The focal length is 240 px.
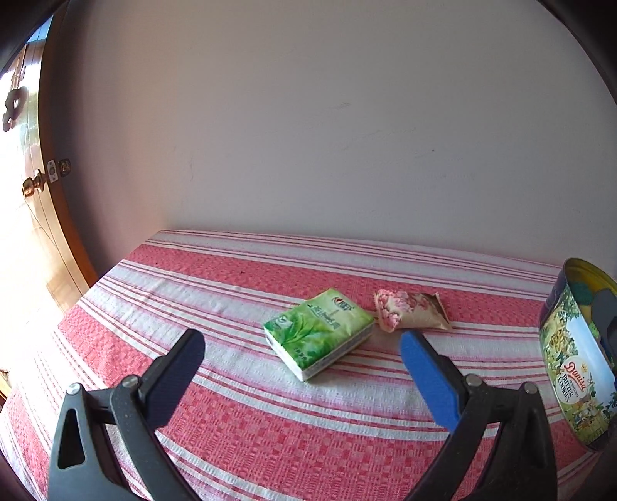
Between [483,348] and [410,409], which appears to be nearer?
[410,409]

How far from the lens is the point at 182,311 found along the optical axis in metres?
0.224

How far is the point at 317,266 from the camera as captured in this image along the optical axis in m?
0.282

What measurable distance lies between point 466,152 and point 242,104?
314 millimetres

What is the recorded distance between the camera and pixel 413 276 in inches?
10.05

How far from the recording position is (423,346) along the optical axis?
87mm

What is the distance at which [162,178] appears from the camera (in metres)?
0.369

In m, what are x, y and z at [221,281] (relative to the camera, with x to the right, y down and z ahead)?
(-0.095, 0.021, 0.266)

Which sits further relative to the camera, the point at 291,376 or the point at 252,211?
the point at 252,211

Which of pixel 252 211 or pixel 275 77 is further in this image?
pixel 252 211

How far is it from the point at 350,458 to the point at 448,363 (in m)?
0.092

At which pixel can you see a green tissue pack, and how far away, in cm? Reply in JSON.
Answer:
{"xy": [318, 332], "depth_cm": 16.4}

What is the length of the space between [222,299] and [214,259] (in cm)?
8.9

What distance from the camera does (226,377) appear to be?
0.532 ft

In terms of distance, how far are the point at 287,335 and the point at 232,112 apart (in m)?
0.308

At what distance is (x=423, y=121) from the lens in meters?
0.228

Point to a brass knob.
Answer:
(33, 185)

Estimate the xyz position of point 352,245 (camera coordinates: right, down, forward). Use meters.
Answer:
(0.070, -0.024, 0.318)

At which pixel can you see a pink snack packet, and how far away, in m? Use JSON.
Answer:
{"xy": [411, 315], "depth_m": 0.180}

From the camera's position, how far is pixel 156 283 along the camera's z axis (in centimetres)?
26.6
